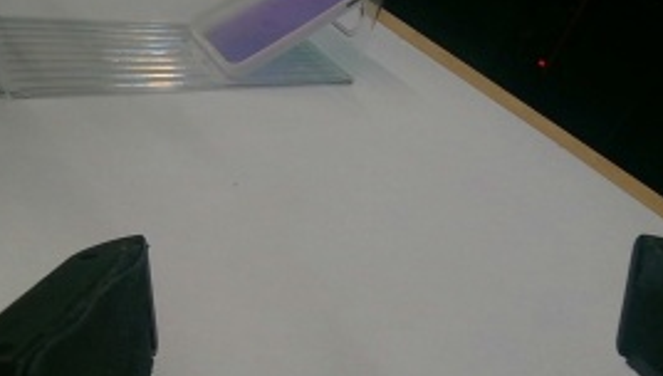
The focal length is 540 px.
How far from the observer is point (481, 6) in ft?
5.120

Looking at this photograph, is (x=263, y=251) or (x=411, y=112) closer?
(x=263, y=251)

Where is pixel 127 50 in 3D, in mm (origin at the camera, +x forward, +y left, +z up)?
(362, 134, 90)

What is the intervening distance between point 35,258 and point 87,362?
167 millimetres

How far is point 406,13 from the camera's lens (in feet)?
5.523

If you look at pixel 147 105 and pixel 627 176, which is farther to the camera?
pixel 627 176

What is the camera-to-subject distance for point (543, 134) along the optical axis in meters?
0.473

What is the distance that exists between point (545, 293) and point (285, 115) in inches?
7.71

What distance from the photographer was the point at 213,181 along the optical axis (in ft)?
0.924

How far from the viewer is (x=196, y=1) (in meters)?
0.449

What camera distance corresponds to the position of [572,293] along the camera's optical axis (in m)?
0.299

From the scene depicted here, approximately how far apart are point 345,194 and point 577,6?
5.848 ft

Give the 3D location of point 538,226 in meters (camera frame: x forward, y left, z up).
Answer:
(0.347, -0.135, -0.025)

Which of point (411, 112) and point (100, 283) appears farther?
point (411, 112)

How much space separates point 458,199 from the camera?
1.128 ft

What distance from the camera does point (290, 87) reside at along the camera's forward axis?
15.57 inches

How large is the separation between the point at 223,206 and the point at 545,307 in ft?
0.579

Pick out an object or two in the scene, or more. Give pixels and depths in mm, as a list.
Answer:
- tray (100,40): 362 mm
